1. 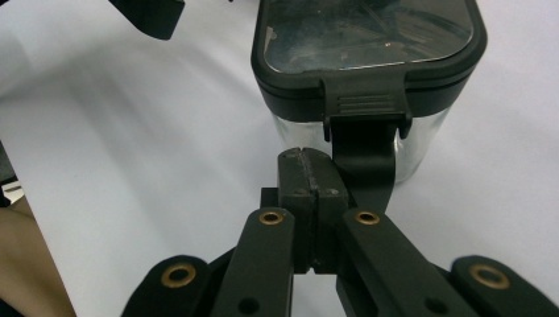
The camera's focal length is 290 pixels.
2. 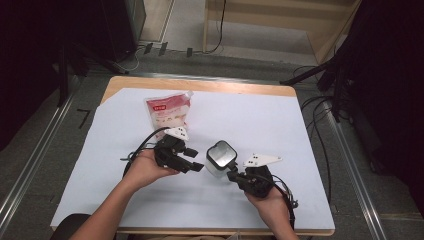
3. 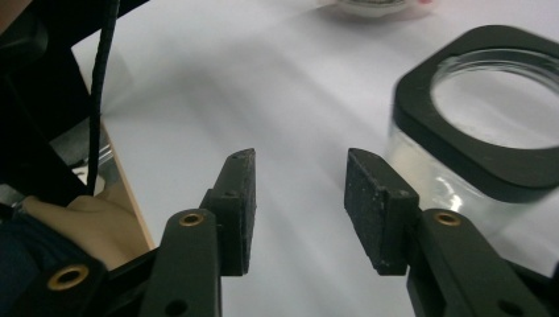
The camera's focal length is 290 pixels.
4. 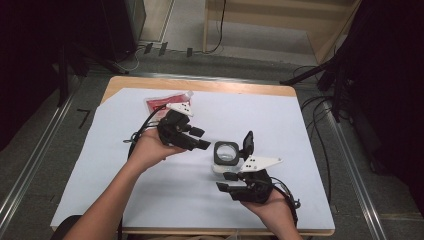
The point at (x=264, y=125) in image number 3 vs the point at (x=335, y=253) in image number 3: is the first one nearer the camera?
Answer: No.
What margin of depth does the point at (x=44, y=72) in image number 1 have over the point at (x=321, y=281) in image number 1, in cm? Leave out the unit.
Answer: 13.7
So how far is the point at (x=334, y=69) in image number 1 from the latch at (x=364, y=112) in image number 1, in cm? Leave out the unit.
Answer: 3.0
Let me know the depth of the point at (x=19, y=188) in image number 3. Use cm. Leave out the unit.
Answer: 35.3
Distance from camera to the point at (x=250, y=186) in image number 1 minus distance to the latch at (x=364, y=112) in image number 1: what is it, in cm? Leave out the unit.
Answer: 9.4
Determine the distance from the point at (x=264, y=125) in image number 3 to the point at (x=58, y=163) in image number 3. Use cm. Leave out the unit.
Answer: 30.2
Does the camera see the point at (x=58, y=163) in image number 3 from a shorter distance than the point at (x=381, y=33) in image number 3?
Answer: No.
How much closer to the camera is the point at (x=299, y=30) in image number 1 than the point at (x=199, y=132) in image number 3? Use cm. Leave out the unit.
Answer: 15.1
